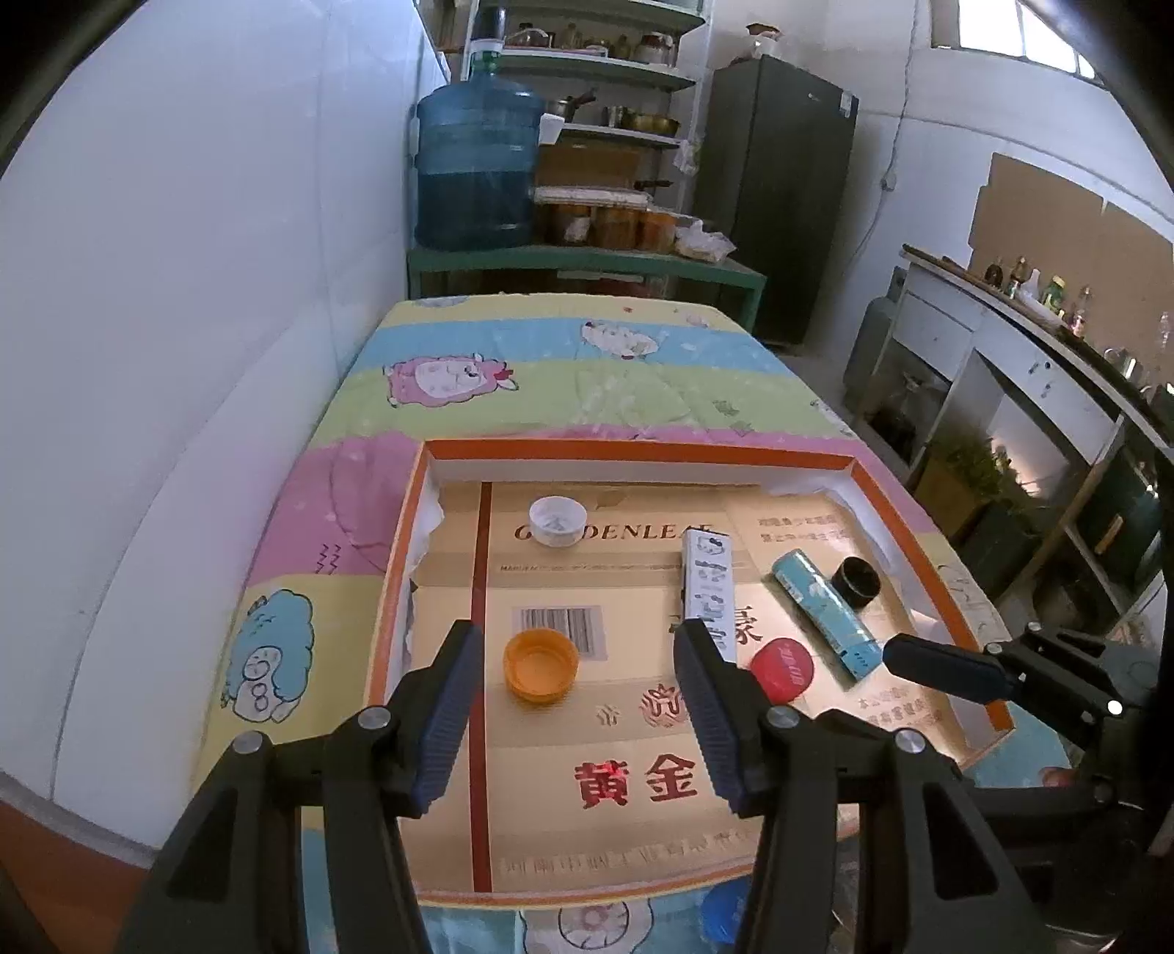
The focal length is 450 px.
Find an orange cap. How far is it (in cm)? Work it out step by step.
Pixel: (541, 667)
Edges: (503, 667), (578, 667)
Apparent size = 578 - 503 = 75 px
Real size ~ 3.0 cm
Distance = focal length * real size / apparent size = 450 * 3.0 / 75 = 18.0 cm
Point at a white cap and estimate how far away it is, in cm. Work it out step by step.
Pixel: (558, 519)
Edges: (528, 521), (587, 521)
Apparent size = 587 - 528 = 59 px
Real size ~ 3.1 cm
Distance = focal length * real size / apparent size = 450 * 3.1 / 59 = 23.6 cm
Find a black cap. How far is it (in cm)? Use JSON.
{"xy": [855, 580], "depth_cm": 22.8}
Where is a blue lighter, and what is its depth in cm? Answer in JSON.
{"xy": [825, 613], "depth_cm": 20.6}
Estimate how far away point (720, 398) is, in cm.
39.9
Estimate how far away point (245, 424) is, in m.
0.218
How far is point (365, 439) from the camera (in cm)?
30.1
